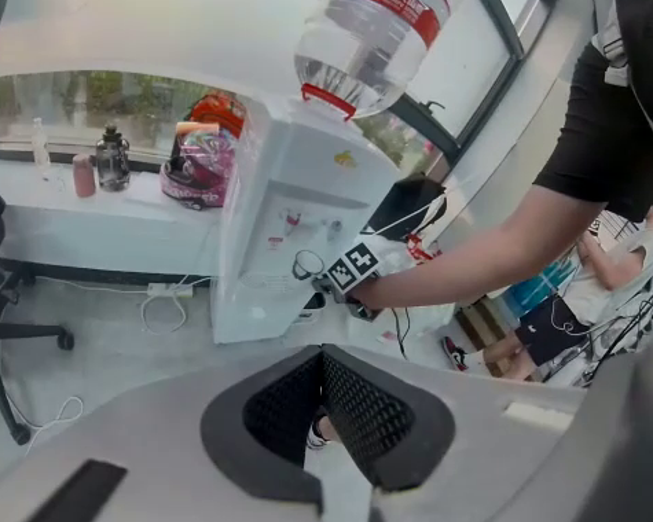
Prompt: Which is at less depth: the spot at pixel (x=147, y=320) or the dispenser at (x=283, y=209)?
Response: The dispenser at (x=283, y=209)

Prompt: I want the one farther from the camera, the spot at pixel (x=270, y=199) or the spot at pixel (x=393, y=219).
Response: The spot at pixel (x=393, y=219)

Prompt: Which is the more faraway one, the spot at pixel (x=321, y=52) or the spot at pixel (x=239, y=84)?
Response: The spot at pixel (x=239, y=84)

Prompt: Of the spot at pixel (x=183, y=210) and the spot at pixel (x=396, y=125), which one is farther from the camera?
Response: The spot at pixel (x=396, y=125)

